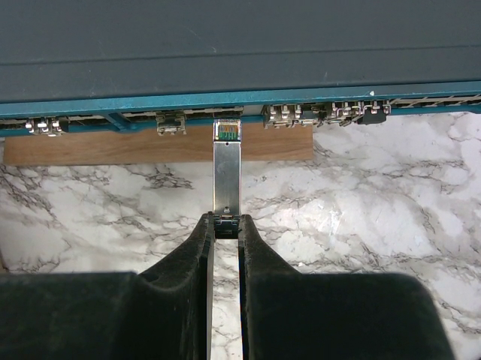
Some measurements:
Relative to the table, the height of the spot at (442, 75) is 30.8 cm.
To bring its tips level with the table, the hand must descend 27.9 cm.
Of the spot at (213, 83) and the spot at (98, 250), the spot at (213, 83) is higher.
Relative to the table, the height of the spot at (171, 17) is 31.2 cm.
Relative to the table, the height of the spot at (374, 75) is 30.9 cm.
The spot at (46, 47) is 31.4 cm above the table.
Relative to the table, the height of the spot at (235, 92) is 30.9 cm.
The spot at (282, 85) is 31.0 cm above the table.
